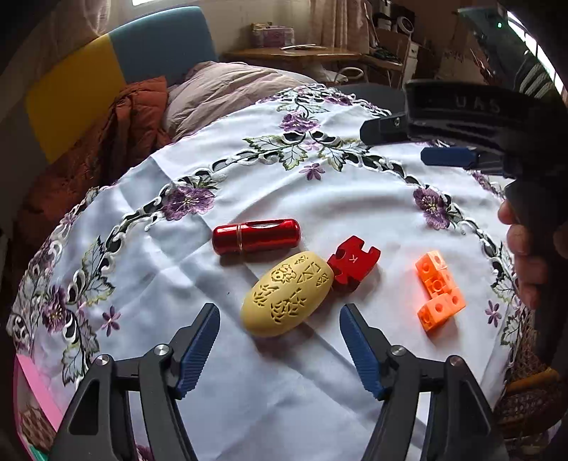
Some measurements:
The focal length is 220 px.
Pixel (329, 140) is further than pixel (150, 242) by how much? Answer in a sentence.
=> The depth of pixel (329, 140) exceeds that of pixel (150, 242) by 0.081 m.
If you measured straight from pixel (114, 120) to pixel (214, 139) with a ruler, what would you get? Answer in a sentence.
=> distance from pixel (114, 120) to pixel (214, 139) is roughly 0.348 m
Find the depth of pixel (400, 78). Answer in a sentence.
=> By my estimate, pixel (400, 78) is 1.291 m from the camera.
